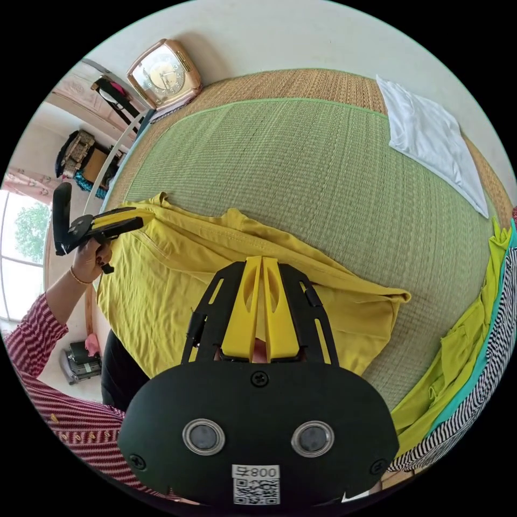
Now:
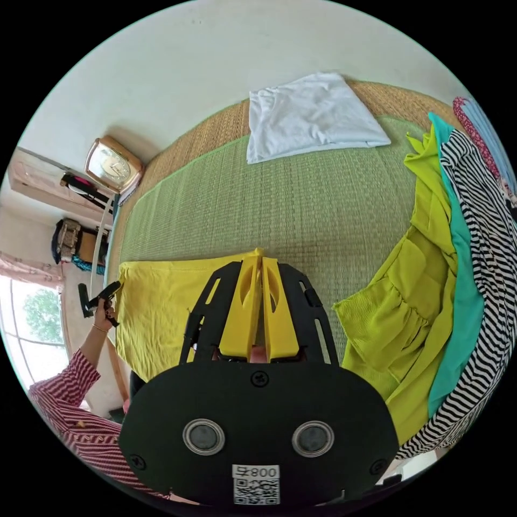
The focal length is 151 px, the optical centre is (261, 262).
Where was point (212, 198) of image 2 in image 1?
[336, 154]
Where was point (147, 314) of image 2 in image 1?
[161, 271]
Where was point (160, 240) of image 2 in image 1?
[217, 171]
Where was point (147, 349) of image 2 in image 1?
[146, 319]
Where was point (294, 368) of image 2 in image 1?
on the gripper
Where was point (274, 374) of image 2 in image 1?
on the gripper
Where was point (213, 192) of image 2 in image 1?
[337, 147]
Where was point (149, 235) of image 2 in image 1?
[194, 159]
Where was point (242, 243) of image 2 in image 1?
[377, 235]
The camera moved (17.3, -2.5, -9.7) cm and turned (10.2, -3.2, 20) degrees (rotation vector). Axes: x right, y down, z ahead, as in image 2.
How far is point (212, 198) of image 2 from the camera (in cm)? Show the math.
Match in image 1: (336, 154)
Lens distortion: too large to triangulate
Estimated depth ≈ 30.2 cm
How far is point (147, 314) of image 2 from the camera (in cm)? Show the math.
Match in image 1: (161, 271)
Lens distortion: too large to triangulate
Estimated depth ≈ 34.4 cm
